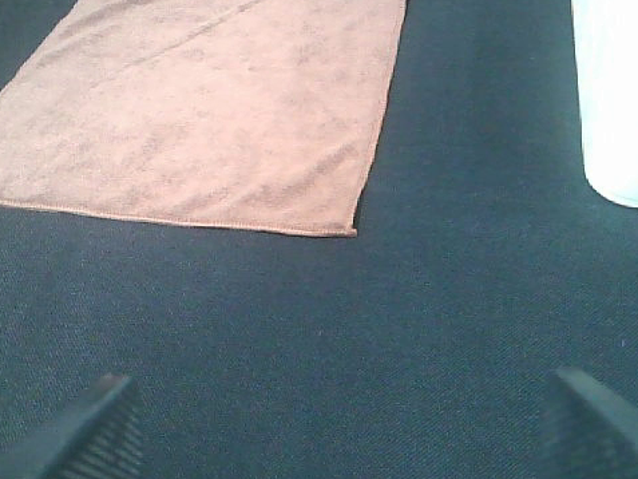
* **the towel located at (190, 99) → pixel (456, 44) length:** 8.2 inches.
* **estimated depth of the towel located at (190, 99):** 19.6 inches.
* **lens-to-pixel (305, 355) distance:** 14.4 inches.
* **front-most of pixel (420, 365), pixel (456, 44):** Pixel (420, 365).
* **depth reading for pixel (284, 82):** 19.9 inches.
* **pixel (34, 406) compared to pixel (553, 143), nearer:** Pixel (34, 406).
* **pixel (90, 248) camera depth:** 16.6 inches.
